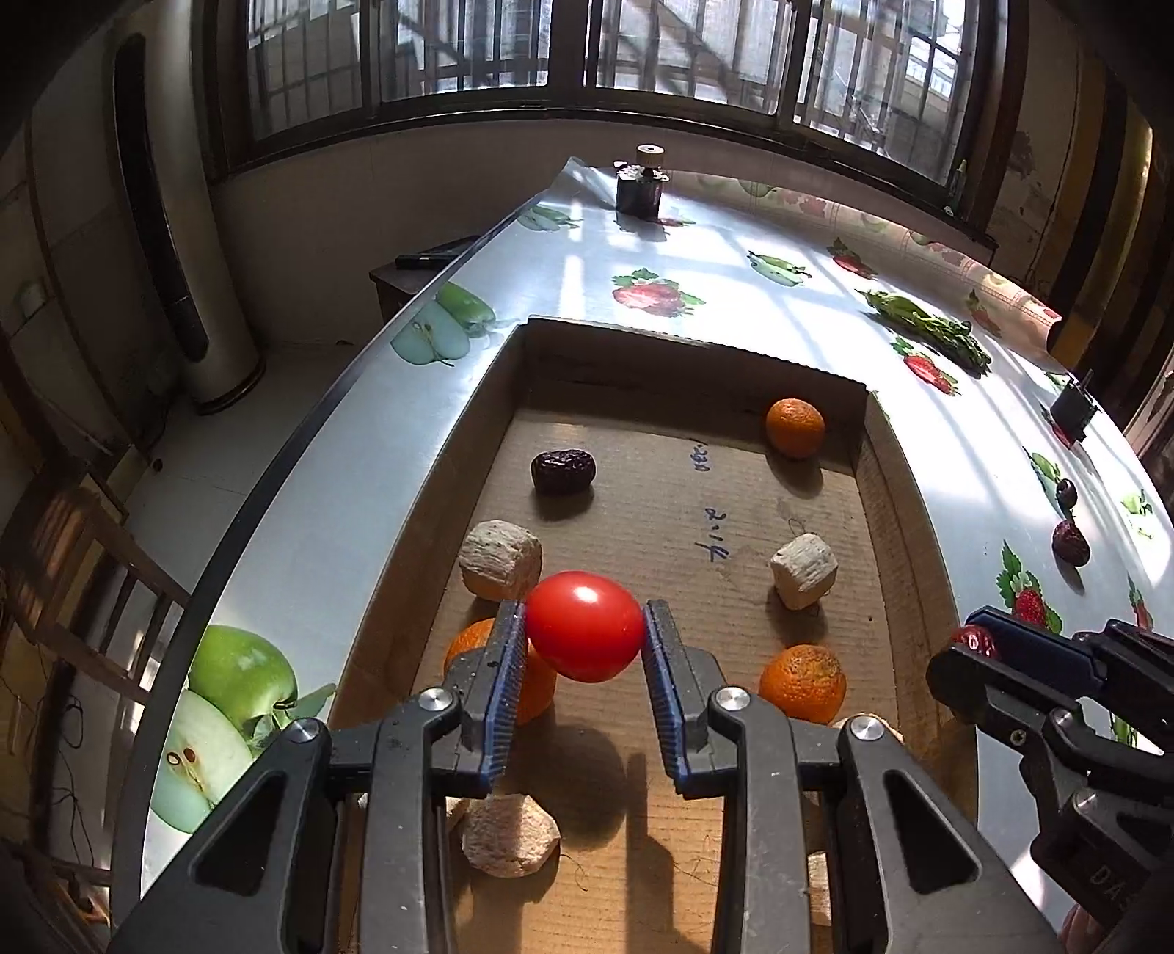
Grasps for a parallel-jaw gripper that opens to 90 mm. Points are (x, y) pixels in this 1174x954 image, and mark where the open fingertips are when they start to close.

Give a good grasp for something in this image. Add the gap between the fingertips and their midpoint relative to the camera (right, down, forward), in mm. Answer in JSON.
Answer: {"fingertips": [[511, 488], [609, 465]], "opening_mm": 46, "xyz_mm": [-10, -8, 200]}

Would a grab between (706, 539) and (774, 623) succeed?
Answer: No

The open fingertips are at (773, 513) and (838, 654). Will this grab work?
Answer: Yes

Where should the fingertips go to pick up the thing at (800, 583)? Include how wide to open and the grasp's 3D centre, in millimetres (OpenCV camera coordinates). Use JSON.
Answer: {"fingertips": [[752, 639], [824, 536]], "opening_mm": 68, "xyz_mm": [86, 36, 170]}

